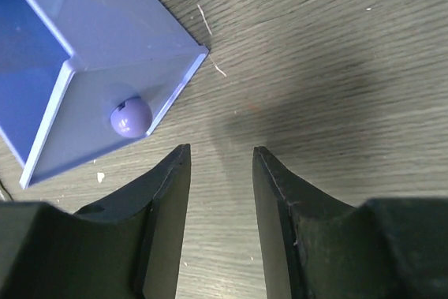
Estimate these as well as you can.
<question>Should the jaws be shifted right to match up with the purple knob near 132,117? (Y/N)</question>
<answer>N</answer>
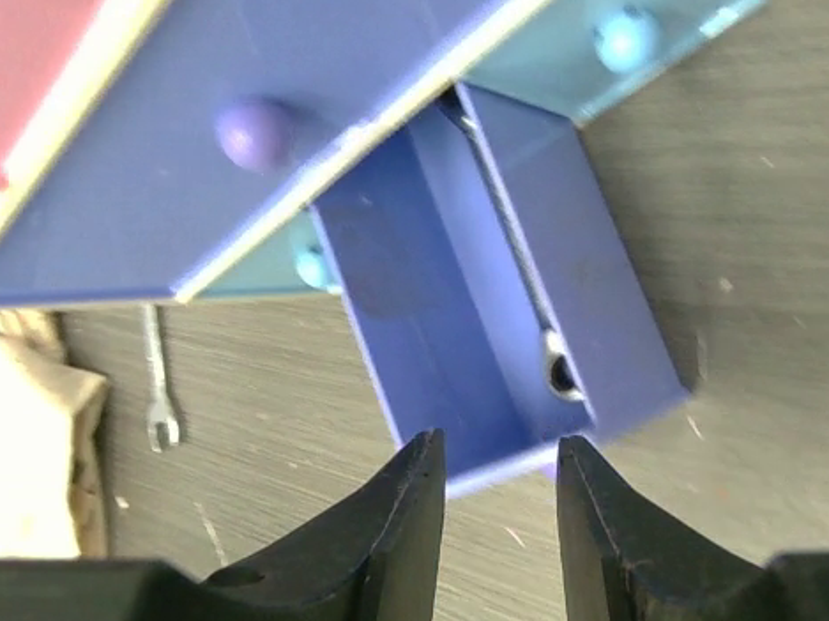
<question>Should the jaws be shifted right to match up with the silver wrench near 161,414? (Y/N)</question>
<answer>N</answer>
